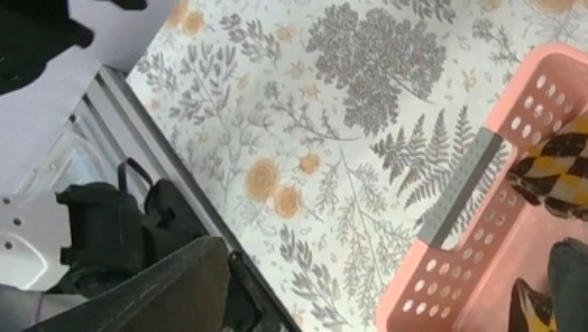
Tell me whether the surface at (325,181) is closer to the camera than the surface at (3,5). Return a boolean. False
How far into the scene is the surface at (375,42), counting from the camera? Answer in a sentence. The scene depth at the surface at (375,42) is 57.8 cm.
What is the distance between the camera and the surface at (216,318)? Answer in a sentence. The surface at (216,318) appears at a camera distance of 14.1 cm.
Compute the depth of the surface at (527,44) in camera coordinates. Answer in a sentence. The surface at (527,44) appears at a camera distance of 48.4 cm.
how far away is the surface at (94,122) from the camera in this shot
Answer in a sentence. Measured from the camera, the surface at (94,122) is 81.5 cm away.
